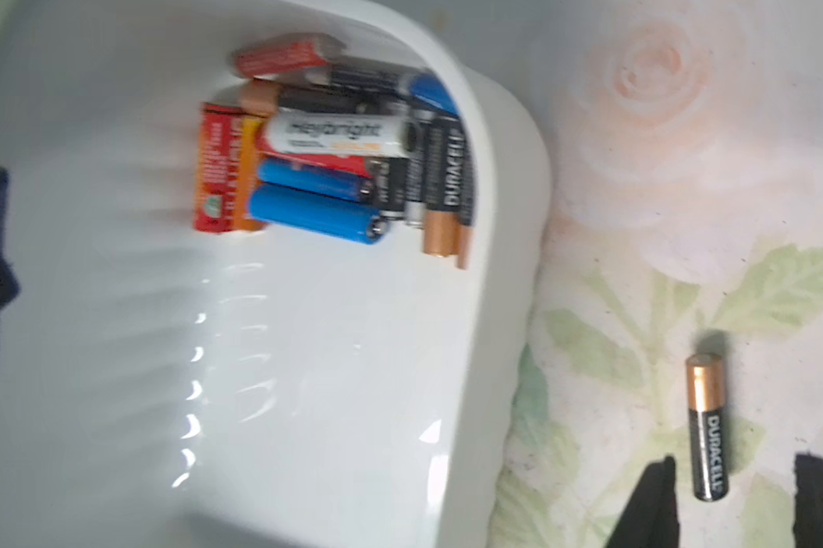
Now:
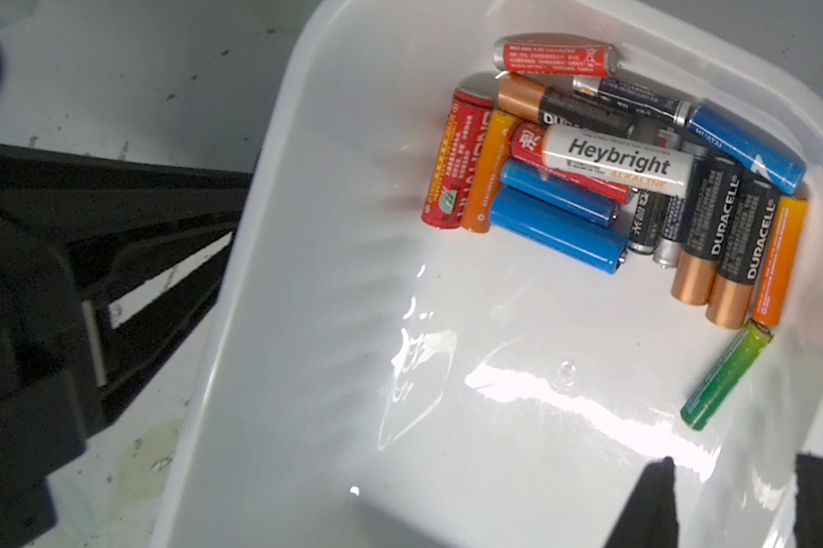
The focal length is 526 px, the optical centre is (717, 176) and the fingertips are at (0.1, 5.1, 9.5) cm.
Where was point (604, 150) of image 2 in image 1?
[320, 125]
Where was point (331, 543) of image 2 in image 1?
out of view
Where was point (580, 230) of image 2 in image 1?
[332, 208]
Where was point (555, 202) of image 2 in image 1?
[308, 188]
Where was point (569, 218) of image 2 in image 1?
[321, 200]
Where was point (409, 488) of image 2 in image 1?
[231, 489]
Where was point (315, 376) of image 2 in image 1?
[102, 387]
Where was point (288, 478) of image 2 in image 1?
[95, 492]
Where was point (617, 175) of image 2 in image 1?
[338, 146]
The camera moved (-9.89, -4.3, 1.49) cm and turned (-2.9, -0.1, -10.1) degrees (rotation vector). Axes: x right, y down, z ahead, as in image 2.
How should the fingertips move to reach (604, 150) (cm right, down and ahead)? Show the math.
Match in image 1: (320, 125)
Lens distortion: small
With the camera's turn undone = (320, 125) rotated by (2.9, 0.1, 10.1) degrees = (335, 29)
Shift in x = 335 − 604 = -269 px
Pixels from centre = 335 − 717 = -382 px
Depth = (focal length × move right − pixels from centre × move ahead) ÷ shift = (526 × (-9.89) − (-382) × 1.49) ÷ (-269) = (-5202.14 − (-569.18)) ÷ (-269) = -4632.96 ÷ (-269) = 17.2 cm
Right of the camera = (x − centre x) × depth ÷ focal length = (604 − 717) × 17.2 ÷ 526 = -3.7 cm
Down from the camera = (y − centre y) × depth ÷ focal length = (150 − 176) × 17.2 ÷ 526 = -0.9 cm
From the fingertips = (right, down, depth) − fingertips = (-3.7, -0.9, 17.2) − (0.1, 5.1, 9.5) = (-3.8, -6.0, 7.7) cm
Would the fingertips close on that exact spot? no
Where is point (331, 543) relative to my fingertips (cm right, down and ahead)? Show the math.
Match in image 1: out of view, so can't triangulate
Estimated depth ≈ 20.6 cm
Right of the camera ≈ -15.2 cm
Down from the camera ≈ 13.5 cm
From the fingertips = (right, down, depth) − fingertips = (-15.2, 13.5, 20.6) − (0.1, 5.1, 9.5) = (-15.3, 8.4, 11.1) cm
Would the fingertips close on that exact spot? no
